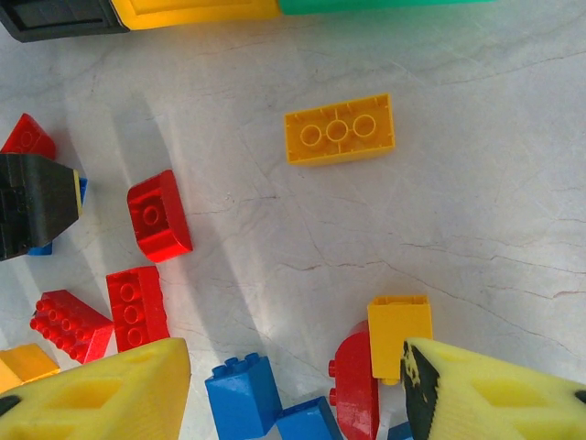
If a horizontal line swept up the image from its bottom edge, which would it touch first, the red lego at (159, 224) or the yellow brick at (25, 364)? The yellow brick
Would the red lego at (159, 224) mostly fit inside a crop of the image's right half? No
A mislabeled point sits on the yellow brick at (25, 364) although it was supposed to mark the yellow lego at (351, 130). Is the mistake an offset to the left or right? Left
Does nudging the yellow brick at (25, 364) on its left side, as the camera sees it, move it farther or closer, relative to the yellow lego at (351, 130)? Closer
